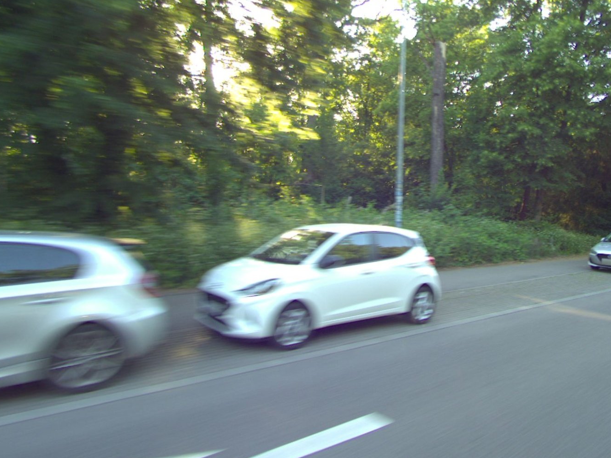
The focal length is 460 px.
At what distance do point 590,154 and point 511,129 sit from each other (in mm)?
7741

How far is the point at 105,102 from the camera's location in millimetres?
6447

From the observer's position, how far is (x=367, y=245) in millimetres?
6485

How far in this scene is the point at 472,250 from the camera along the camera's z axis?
1569 centimetres

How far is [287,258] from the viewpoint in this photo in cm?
607

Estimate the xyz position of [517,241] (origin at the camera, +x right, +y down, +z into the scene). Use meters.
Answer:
(8.60, 0.48, 17.98)

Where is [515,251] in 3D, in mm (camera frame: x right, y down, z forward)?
(8037, 821, 16947)

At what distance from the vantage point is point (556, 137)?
19.1m

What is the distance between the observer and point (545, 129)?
1934cm

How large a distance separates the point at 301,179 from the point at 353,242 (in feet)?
84.6

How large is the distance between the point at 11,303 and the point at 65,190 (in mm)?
5464

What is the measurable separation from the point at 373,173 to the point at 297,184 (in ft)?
18.8

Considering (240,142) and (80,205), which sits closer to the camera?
(80,205)

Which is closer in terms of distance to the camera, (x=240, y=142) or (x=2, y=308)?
(x=2, y=308)

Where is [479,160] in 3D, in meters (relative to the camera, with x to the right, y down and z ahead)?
(8.30, -3.11, 21.17)

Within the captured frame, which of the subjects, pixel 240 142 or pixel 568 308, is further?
pixel 240 142

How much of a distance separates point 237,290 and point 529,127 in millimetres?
19697

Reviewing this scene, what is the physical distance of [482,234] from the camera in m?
17.6

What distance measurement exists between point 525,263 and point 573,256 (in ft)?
16.2

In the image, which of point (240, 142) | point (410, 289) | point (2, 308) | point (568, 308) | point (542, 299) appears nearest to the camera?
point (2, 308)

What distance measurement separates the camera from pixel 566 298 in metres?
9.26

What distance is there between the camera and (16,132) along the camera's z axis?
730 cm

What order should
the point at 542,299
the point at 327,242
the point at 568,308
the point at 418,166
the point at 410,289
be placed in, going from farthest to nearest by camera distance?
the point at 418,166 → the point at 542,299 → the point at 568,308 → the point at 410,289 → the point at 327,242
